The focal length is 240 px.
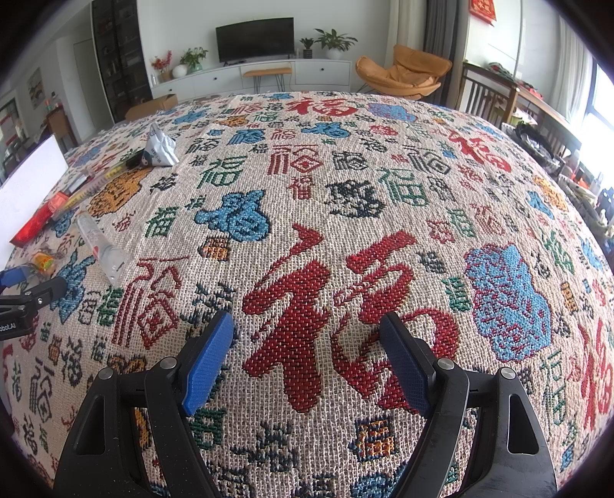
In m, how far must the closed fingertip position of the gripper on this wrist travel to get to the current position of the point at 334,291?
0.022

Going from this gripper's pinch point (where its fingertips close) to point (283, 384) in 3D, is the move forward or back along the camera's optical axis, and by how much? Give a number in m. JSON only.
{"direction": "back", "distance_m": 0.030}

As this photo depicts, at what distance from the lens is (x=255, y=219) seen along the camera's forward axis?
16.9 centimetres

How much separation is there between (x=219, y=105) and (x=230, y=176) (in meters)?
0.298

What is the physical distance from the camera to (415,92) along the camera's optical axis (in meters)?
1.246

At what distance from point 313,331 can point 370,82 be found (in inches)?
73.26

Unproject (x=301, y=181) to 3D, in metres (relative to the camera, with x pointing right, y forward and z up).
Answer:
(-0.003, 0.194, 0.061)

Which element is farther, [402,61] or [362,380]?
[402,61]

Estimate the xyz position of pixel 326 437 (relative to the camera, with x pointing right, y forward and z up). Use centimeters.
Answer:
(1.0, 8.3, -8.2)

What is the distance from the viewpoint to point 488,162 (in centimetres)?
24.3

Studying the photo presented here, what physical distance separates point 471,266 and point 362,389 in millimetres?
115

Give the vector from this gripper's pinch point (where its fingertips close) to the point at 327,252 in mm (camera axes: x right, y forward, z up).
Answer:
(14, 18, 38)

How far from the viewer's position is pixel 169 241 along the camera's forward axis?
0.157m

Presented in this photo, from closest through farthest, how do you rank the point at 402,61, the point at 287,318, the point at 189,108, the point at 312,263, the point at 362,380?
1. the point at 362,380
2. the point at 287,318
3. the point at 312,263
4. the point at 189,108
5. the point at 402,61

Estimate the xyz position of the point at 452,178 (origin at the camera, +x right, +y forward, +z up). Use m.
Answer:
(0.156, 0.205, 0.079)

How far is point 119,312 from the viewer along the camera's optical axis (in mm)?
117

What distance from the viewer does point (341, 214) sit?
171 mm

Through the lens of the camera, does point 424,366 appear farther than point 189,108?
No

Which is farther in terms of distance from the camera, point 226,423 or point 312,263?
point 312,263

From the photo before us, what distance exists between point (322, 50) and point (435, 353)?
2838mm

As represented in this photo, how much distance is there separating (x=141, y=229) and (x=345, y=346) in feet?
0.582

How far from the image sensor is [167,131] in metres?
0.317

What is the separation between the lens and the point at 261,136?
26.3 centimetres

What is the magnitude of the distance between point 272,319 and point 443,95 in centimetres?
253.1

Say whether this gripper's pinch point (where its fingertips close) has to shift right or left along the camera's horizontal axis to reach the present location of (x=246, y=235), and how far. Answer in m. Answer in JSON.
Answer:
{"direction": "left", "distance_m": 0.041}

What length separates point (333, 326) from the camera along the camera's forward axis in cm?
11.8

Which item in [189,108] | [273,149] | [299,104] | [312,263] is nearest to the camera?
[312,263]
